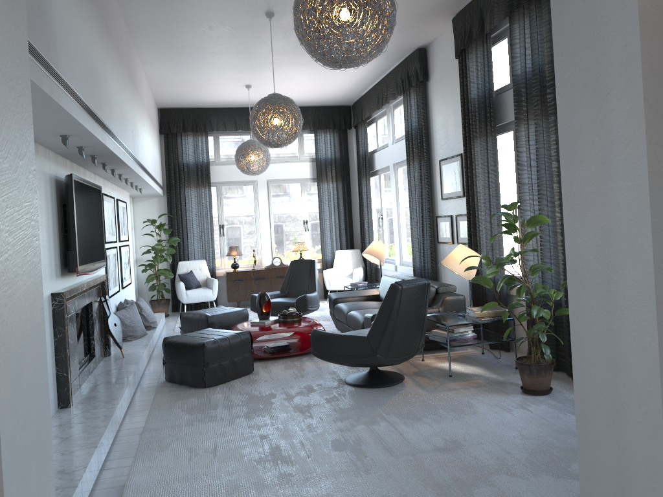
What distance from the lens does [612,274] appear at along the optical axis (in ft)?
4.38

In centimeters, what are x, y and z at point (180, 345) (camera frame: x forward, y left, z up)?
(475, 125, -100)

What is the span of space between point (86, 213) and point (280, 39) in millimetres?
2963

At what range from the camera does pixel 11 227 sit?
105 cm

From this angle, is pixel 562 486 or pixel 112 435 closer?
pixel 562 486

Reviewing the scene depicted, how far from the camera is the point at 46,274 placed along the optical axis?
370cm

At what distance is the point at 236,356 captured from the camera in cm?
485

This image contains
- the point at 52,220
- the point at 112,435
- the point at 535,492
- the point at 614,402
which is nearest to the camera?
the point at 614,402

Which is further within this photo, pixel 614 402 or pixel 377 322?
pixel 377 322

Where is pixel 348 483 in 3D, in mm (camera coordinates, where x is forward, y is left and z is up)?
(2744, -79, -1236)

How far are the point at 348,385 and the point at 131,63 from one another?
12.5 ft

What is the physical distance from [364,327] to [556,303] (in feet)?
5.80

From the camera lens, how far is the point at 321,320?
24.8 feet

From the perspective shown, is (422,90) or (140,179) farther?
(422,90)

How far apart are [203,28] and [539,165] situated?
11.6 ft

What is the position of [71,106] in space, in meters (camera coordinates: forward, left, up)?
(2.91, 1.32, 0.60)

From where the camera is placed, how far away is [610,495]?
4.55 ft

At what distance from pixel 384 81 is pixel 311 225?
9.71ft

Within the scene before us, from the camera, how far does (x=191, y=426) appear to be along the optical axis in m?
3.70

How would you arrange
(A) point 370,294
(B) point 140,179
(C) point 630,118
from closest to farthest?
1. (C) point 630,118
2. (B) point 140,179
3. (A) point 370,294

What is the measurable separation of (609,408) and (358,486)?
1.64 metres

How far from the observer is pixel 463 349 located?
5443 millimetres

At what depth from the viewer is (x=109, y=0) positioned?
14.7ft
